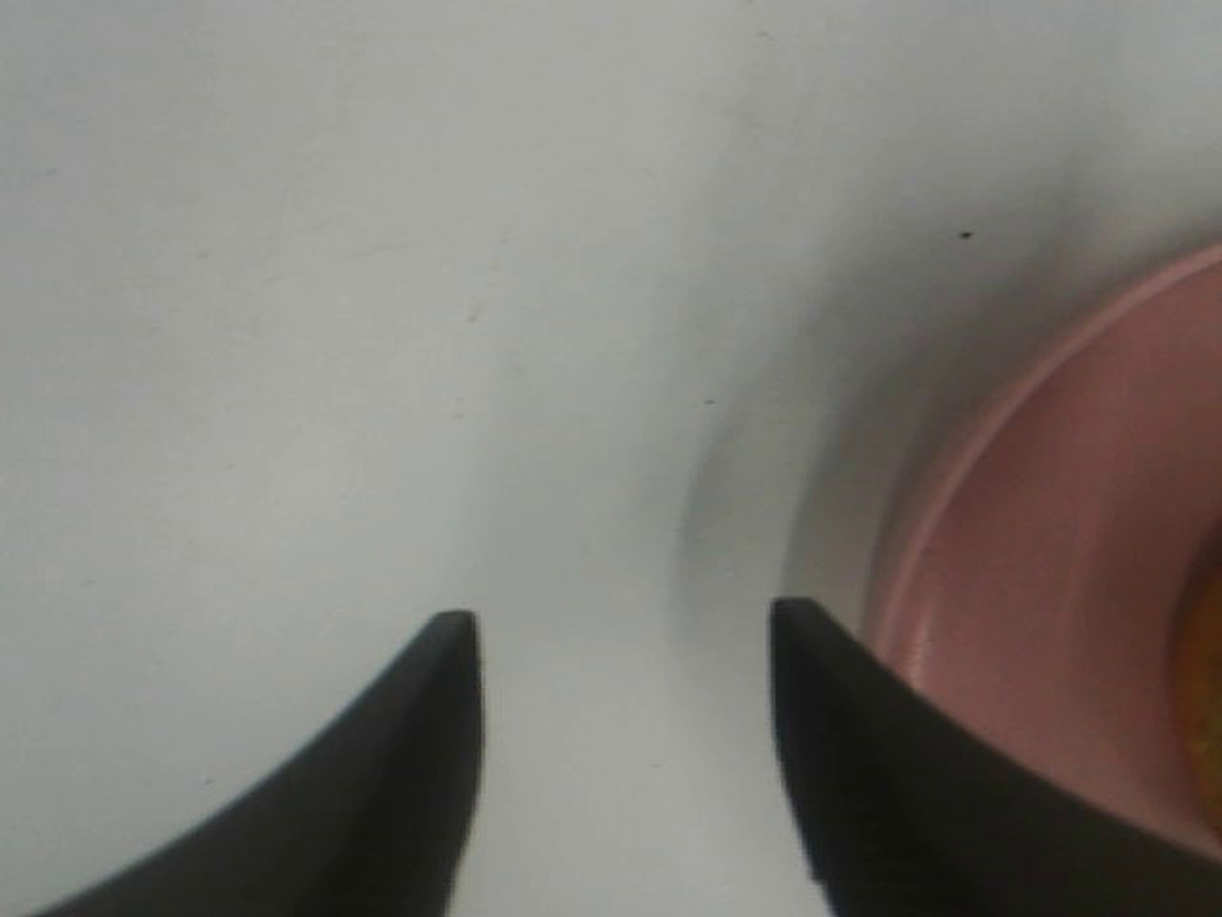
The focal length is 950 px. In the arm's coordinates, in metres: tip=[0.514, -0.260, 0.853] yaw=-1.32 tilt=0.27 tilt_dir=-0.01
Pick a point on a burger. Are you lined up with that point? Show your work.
Burger: pixel (1211, 669)
Where the gripper would land: (576, 531)
Gap right in the picture ≈ 0.136 m
Gap up in the picture ≈ -0.030 m
Picture right, in the arm's axes = (cos(yaw), sin(yaw)) = (cos(-1.32), sin(-1.32)) = (0.248, -0.969)
Picture up, in the arm's axes = (-sin(yaw), cos(yaw)) = (0.969, 0.248)
Move = gap right × picture right + gap up × picture up = 0.136 × (0.248, -0.969) + (-0.030) × (0.969, 0.248) = (0.005, -0.139) m
New position = tip + move = (0.514, -0.260) + (0.005, -0.139) = (0.519, -0.399) m
Length of the move = √(0.005² + (-0.139)²) = 0.139 m
Lined up (within 0.02 m)? 0.139 ≥ 0.02, so no
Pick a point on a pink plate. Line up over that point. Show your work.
Pink plate: pixel (1032, 574)
Where the gripper would land: (576, 531)
Gap right in the picture ≈ 0.098 m
Gap up in the picture ≈ -0.010 m
Picture right, in the arm's axes = (cos(yaw), sin(yaw)) = (cos(-1.32), sin(-1.32)) = (0.248, -0.969)
Picture up, in the arm's axes = (-sin(yaw), cos(yaw)) = (0.969, 0.248)
Move = gap right × picture right + gap up × picture up = 0.098 × (0.248, -0.969) + (-0.010) × (0.969, 0.248) = (0.015, -0.097) m
New position = tip + move = (0.514, -0.260) + (0.015, -0.097) = (0.529, -0.357) m
Length of the move = √(0.015² + (-0.097)²) = 0.098 m
Already lined up (within 0.02 m)? 0.098 ≥ 0.02, so no
